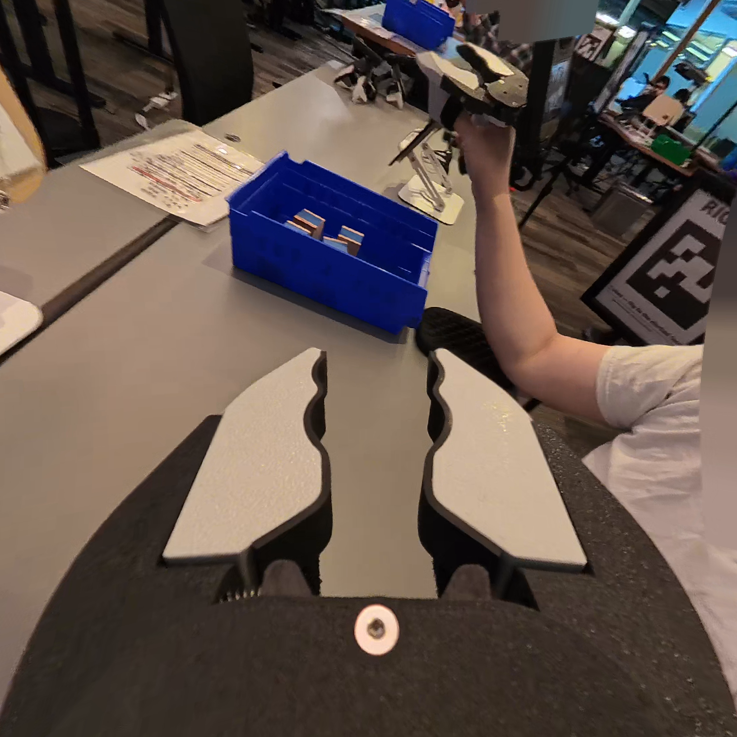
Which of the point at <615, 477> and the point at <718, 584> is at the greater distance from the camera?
the point at <615, 477>
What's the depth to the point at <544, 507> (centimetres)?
It's about 7.0 centimeters away.
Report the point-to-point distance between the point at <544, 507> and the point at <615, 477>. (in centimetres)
They're about 41.9 centimeters apart.
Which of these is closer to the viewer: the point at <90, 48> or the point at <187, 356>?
The closer one is the point at <187, 356>.
